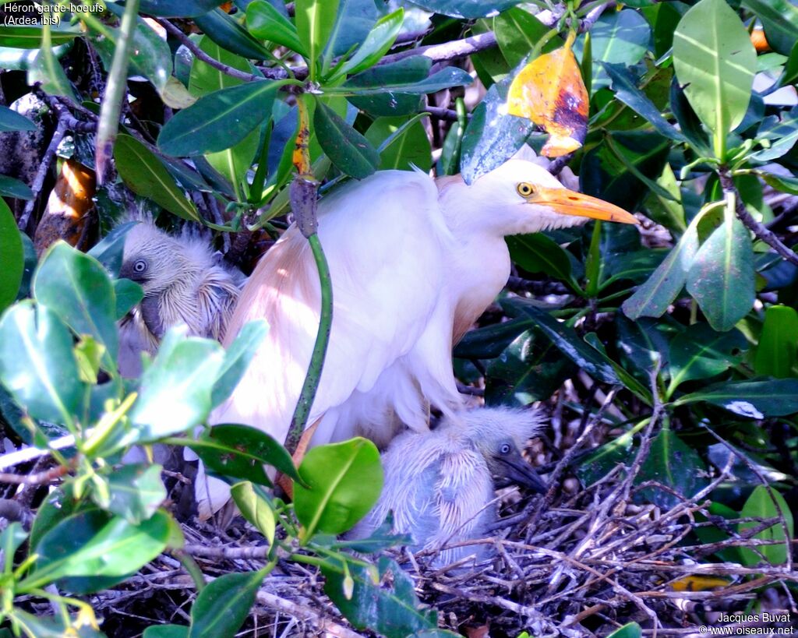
check: width of the downy chick at column 454, row 479 < 10 centimeters?
=> yes
What would you say the width of the second downy chick at column 173, row 290 is?
=> 8.4 centimeters
Checking: how far is the cattle egret adult at column 390, row 297 from the downy chick at column 454, row 479?
=> 10.0 centimeters
